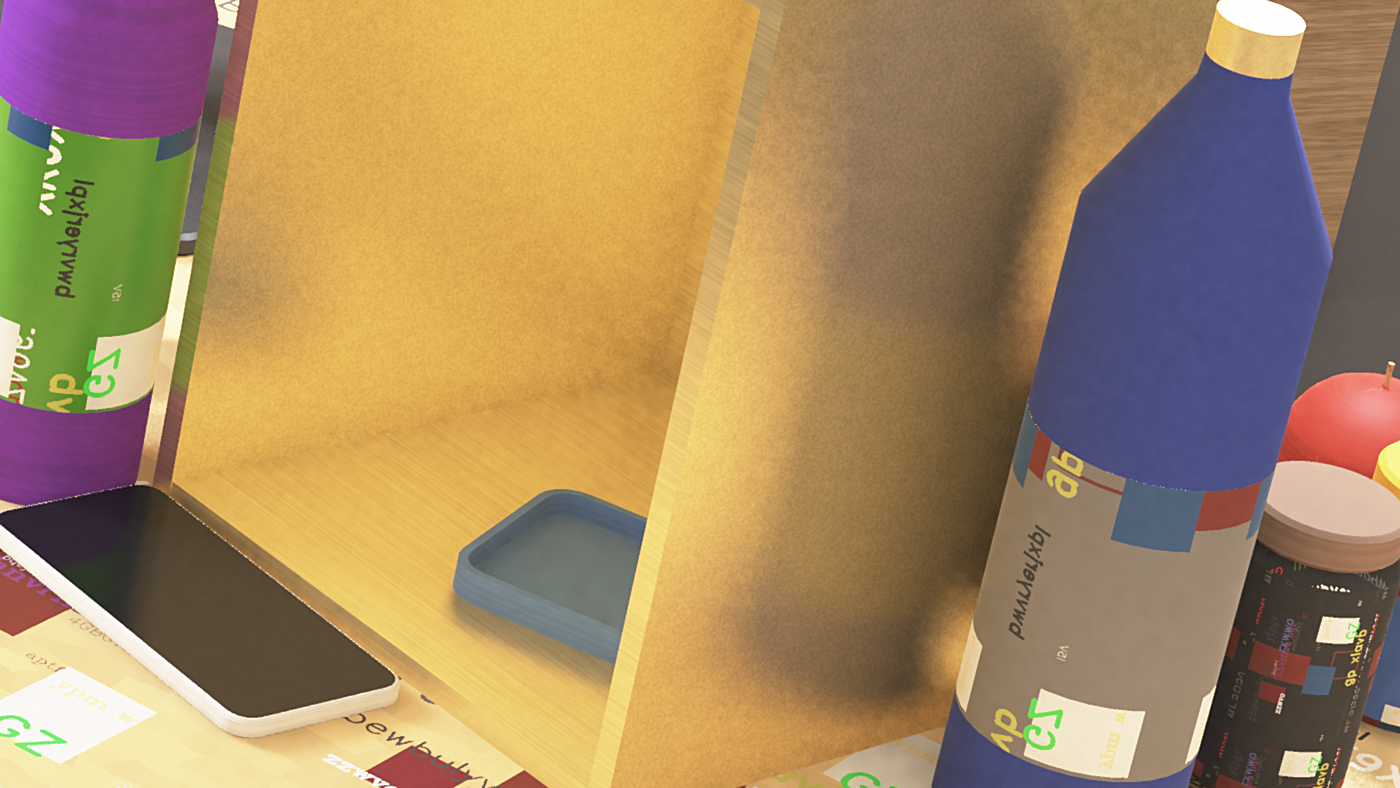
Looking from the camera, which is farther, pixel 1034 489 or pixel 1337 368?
pixel 1337 368

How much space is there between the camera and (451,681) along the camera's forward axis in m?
2.037

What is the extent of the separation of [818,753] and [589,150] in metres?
0.279

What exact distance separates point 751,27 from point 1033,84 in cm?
28.2

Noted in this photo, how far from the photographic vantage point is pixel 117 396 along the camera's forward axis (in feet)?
6.898

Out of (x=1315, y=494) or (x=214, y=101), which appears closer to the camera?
(x=1315, y=494)

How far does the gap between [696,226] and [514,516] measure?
187mm

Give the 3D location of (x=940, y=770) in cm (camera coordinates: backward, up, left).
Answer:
(-204.5, -13.3, -8.5)

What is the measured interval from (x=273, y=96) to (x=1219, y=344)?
14.42 inches

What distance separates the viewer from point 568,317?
7.355ft

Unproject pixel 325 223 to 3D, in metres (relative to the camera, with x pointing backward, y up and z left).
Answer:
(-2.122, 0.062, 0.137)

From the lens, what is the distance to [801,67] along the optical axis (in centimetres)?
187.4

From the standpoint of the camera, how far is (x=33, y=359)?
208.5 centimetres

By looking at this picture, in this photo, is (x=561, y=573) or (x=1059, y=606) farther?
(x=561, y=573)

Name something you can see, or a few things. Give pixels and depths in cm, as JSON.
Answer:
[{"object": "phone", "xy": [196, 611], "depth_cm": 204.9}]

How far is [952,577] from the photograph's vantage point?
6.765 ft

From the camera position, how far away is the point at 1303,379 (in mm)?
3977

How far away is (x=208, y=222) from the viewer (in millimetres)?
2087
